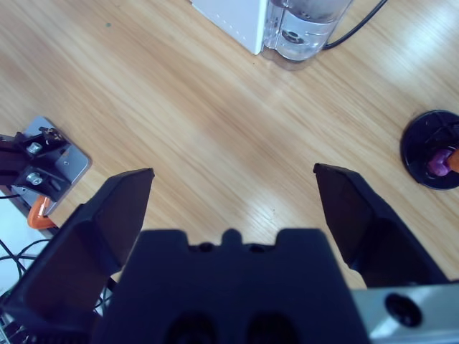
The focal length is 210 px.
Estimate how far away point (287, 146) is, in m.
0.302
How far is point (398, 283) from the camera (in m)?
0.066
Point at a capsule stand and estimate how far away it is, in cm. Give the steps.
Location: (431, 151)
Opposite edges: (429, 112), (429, 187)
Apparent span = 187 − 112 = 75 px
Real span ≈ 10.4 cm
Distance from the camera = focal length × real span / apparent span = 210 × 10.4 / 75 = 29.1 cm
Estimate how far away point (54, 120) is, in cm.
31.5
